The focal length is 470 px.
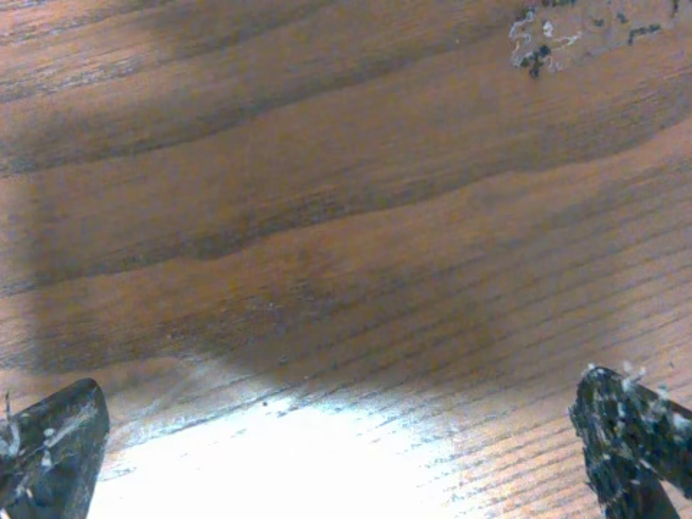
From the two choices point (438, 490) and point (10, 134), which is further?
point (438, 490)

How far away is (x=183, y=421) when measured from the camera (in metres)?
0.108

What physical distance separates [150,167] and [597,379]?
0.333 ft

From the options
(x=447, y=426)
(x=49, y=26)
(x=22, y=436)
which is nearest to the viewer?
(x=22, y=436)

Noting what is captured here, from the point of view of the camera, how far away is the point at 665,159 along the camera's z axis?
0.118m

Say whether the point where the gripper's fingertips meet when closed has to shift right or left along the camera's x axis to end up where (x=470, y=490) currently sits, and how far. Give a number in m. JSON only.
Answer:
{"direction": "right", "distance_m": 0.035}

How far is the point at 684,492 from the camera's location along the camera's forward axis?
0.069 metres

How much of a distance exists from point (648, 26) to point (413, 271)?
83 millimetres

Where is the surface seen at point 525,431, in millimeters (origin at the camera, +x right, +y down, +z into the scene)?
(45, 44, 120)

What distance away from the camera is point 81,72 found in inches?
3.85

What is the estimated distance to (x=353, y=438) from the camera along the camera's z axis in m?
0.114

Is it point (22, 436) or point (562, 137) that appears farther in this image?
point (562, 137)

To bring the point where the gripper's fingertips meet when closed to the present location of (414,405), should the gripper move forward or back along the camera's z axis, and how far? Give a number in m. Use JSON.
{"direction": "forward", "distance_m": 0.020}

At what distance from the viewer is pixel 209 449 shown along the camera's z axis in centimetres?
10.9

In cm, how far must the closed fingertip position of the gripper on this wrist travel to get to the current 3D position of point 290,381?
1.9

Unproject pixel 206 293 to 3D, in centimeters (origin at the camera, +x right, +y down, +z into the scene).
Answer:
(-3.2, 0.8, 10.6)

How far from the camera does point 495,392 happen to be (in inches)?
4.63

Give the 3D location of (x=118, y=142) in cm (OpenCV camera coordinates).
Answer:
(-5.0, -2.6, 10.0)

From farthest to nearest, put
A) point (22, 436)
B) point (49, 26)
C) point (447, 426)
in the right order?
point (447, 426)
point (49, 26)
point (22, 436)

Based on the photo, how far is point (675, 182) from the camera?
119 mm

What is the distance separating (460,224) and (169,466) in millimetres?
89

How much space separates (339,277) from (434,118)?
4.3 centimetres

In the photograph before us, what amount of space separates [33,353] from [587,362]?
5.22 inches

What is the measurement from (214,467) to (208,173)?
0.069 metres

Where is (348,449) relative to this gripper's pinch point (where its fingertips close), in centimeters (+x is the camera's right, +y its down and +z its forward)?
(0.4, 1.2, 1.9)

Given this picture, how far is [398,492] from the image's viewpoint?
0.382 feet

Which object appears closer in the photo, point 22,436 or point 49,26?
point 22,436
